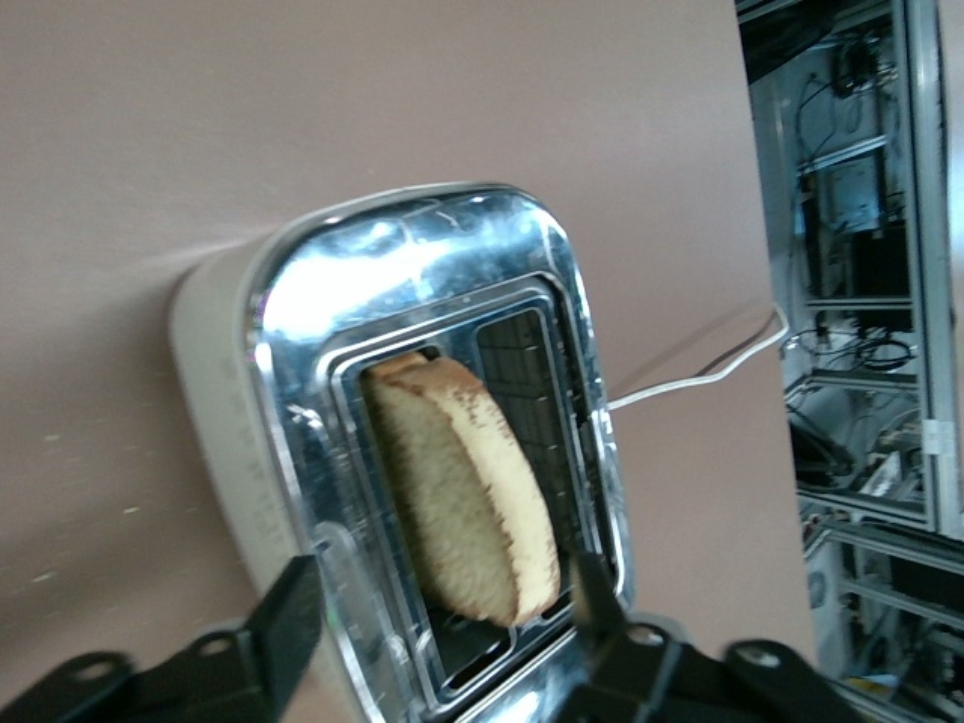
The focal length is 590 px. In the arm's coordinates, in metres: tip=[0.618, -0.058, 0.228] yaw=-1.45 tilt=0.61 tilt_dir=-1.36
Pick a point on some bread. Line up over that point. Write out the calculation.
Bread: pixel (460, 497)
Spot straight below the gripper: (369, 526)
Offset right in the picture: about 0.022 m
Offset up in the picture: about 0.012 m
Picture right, in the arm's axes = (cos(yaw), sin(yaw)) = (cos(-1.45), sin(-1.45)) = (0.121, -0.993)
Picture up, in the arm's axes = (-sin(yaw), cos(yaw)) = (0.993, 0.121)
Move = offset right * picture right + offset up * picture up = 0.022 * (0.121, -0.993) + 0.012 * (0.993, 0.121) = (0.015, -0.020) m
New position = tip + move = (0.618, -0.058) + (0.015, -0.020) = (0.633, -0.078) m
Length of the move = sqrt(0.015^2 + (-0.020)^2) = 0.025 m
Lined up to begin with (within 0.02 m)? 0.025 >= 0.02, so no
